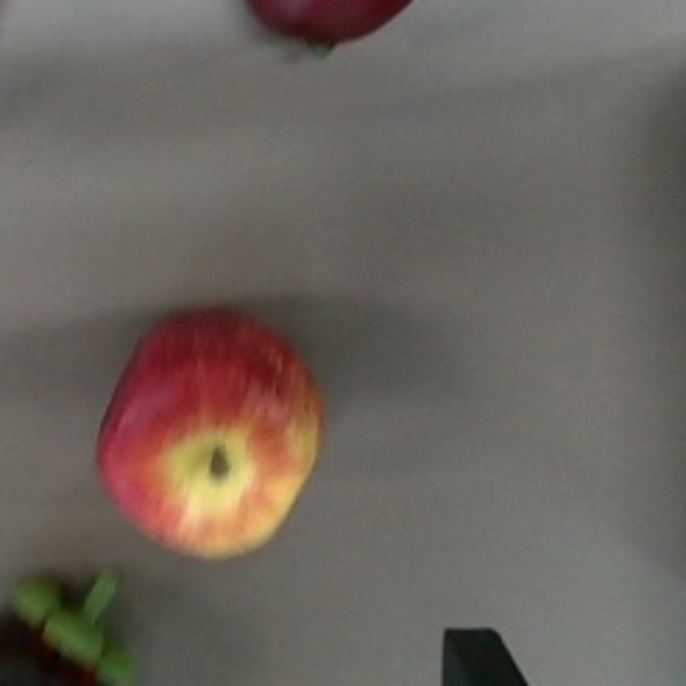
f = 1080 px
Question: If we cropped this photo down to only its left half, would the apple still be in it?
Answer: yes

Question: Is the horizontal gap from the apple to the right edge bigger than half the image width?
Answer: yes

